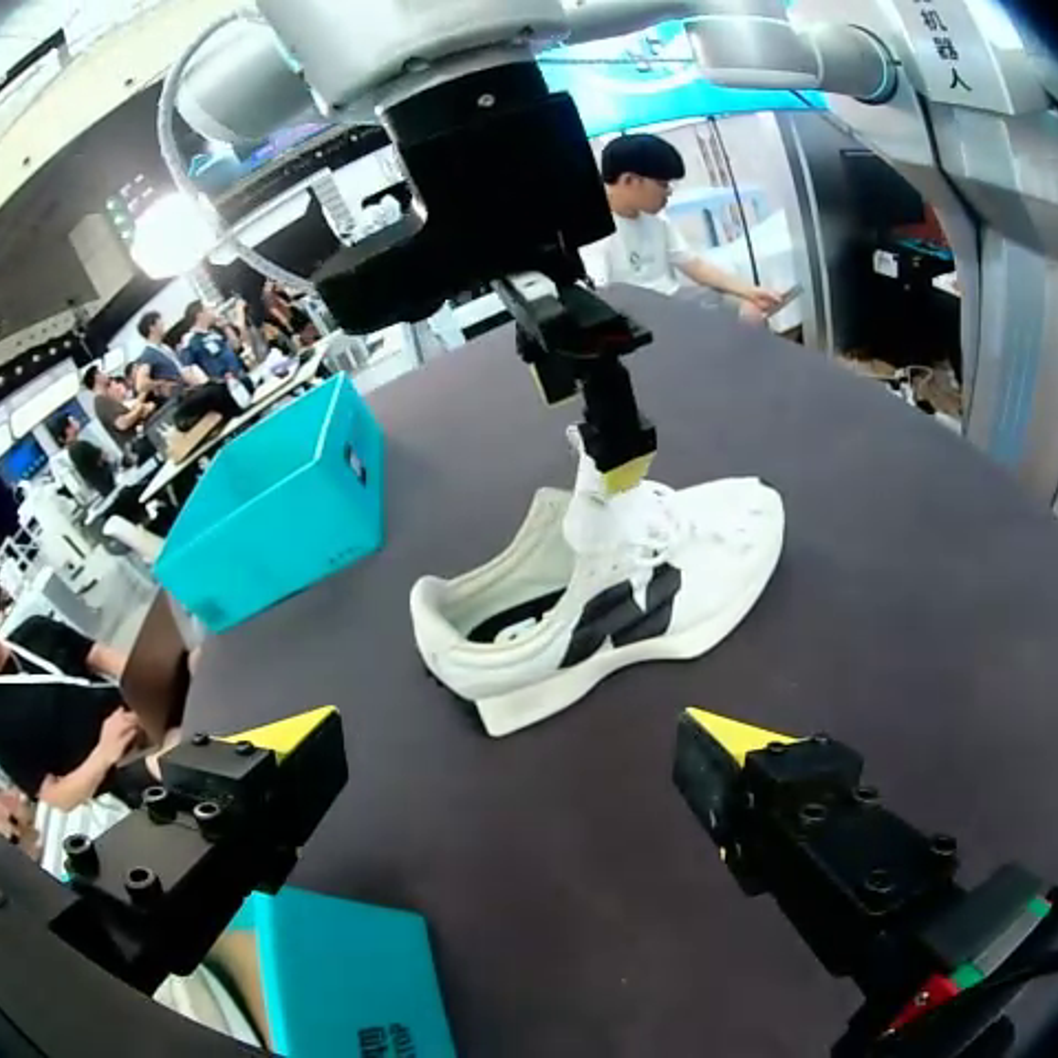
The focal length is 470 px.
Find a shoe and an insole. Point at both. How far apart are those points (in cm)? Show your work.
Shoe: pixel (607, 585), depth: about 27.3 cm
Insole: pixel (488, 629), depth: about 34.1 cm
Offset across the image: about 8.4 cm
Depth offset = 34.1 - 27.3 = 6.8 cm
Straight-line distance = sqrt(offset across the image^2 + depth offset^2) = sqrt(8.4^2 + 6.8^2) = 10.8 cm
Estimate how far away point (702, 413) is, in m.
0.510
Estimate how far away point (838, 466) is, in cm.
37.1
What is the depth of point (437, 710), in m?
0.358
